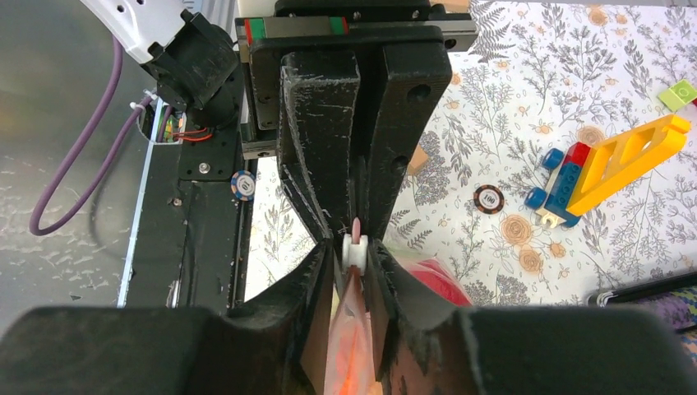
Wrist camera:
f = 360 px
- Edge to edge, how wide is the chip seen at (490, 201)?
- 4.0 cm
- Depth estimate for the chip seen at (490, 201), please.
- 45.9 cm
